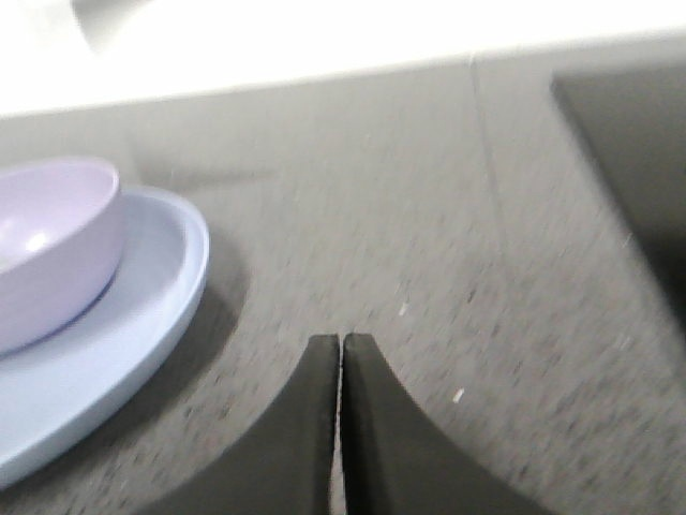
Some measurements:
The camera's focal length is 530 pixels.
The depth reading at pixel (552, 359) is 20.8 cm.
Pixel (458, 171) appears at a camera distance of 35.7 cm.
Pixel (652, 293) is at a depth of 23.1 cm.
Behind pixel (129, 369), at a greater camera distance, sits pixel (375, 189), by 15.9 cm.
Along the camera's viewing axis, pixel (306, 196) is 36.0 cm out.
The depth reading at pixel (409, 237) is 29.6 cm.
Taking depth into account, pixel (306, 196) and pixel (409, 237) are 9.3 cm apart.
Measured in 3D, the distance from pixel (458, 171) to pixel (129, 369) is 24.3 cm.
